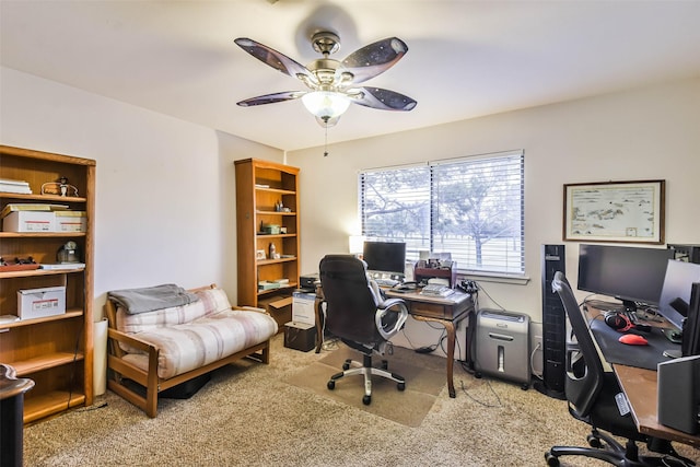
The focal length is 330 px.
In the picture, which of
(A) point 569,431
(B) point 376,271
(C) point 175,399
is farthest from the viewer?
(B) point 376,271

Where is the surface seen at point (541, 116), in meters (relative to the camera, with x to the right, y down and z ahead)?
(1.67, -1.02, 2.87)

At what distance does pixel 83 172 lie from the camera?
102 inches

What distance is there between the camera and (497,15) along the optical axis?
167 centimetres

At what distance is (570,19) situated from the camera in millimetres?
1693

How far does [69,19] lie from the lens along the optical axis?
67.4 inches

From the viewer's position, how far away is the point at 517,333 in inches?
107

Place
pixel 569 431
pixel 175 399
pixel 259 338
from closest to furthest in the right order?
pixel 569 431 < pixel 175 399 < pixel 259 338

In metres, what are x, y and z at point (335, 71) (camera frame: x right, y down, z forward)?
(-0.08, -0.92, 1.88)

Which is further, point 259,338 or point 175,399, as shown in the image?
point 259,338

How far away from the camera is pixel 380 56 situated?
1.62 m

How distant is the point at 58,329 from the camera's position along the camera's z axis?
8.27ft

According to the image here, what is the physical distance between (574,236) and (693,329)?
154cm

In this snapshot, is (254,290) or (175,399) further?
(254,290)

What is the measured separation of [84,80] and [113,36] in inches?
33.0

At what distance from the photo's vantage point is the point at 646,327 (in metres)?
1.92

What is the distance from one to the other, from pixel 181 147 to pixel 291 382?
2.51 m

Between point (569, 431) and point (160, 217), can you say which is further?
point (160, 217)

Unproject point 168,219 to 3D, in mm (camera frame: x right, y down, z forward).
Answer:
(-1778, -140, 3240)

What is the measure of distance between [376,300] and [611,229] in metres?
1.95

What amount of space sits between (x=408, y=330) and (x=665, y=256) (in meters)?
2.23

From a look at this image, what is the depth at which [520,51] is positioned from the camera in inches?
79.0

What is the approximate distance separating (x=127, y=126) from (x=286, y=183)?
191cm
